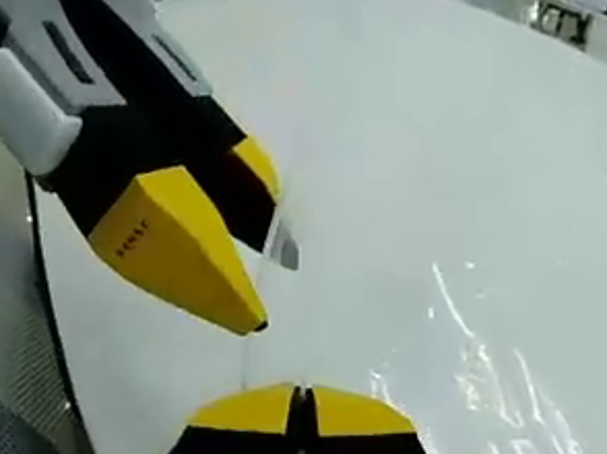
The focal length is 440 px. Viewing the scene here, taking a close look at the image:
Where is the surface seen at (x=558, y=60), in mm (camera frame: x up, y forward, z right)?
(357, 808, 578)

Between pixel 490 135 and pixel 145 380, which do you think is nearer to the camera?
pixel 145 380

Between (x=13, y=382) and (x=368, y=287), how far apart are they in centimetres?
23.5

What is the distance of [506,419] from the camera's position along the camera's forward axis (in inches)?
8.67

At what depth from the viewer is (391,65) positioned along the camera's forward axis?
644 millimetres

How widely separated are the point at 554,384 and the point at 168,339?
245 mm

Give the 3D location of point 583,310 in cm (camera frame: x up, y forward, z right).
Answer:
(-7.1, 28.3, 21.4)

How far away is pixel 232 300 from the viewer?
0.371ft

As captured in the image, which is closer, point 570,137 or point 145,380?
point 145,380

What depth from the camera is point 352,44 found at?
2.317 feet

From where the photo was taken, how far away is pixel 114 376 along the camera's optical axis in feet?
0.742

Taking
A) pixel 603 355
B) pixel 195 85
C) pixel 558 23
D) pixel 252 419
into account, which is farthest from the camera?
pixel 558 23

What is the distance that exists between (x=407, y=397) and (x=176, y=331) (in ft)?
0.469

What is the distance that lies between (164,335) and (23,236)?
15.3 centimetres

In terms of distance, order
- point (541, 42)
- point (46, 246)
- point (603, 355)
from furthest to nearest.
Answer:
1. point (541, 42)
2. point (46, 246)
3. point (603, 355)

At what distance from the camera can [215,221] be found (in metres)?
0.116

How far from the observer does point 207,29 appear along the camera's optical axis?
28.75 inches

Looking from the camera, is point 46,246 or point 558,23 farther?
point 558,23

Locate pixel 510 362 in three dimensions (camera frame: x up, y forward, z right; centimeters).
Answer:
(-9.1, 25.2, 13.3)

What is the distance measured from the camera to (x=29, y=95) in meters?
0.089

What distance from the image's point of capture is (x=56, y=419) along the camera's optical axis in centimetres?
20.4

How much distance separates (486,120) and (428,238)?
0.267 m

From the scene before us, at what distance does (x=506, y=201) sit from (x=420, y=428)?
25.1cm
